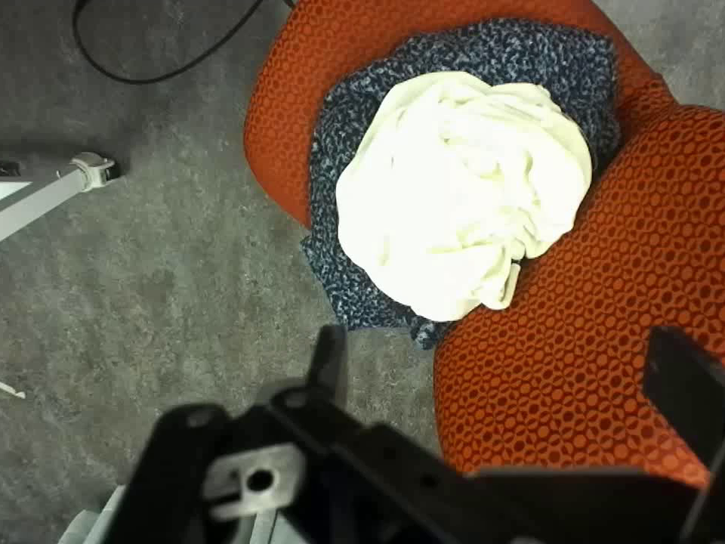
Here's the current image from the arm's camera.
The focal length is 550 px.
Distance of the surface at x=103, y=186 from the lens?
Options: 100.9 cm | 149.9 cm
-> 149.9 cm
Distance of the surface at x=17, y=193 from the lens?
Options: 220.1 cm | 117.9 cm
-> 117.9 cm
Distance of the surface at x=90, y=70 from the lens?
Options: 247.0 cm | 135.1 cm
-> 135.1 cm
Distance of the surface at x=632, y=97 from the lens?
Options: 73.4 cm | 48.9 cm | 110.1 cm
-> 73.4 cm
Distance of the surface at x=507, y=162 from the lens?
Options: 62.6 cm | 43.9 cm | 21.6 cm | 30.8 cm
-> 62.6 cm
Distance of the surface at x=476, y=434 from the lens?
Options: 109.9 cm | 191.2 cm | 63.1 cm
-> 63.1 cm
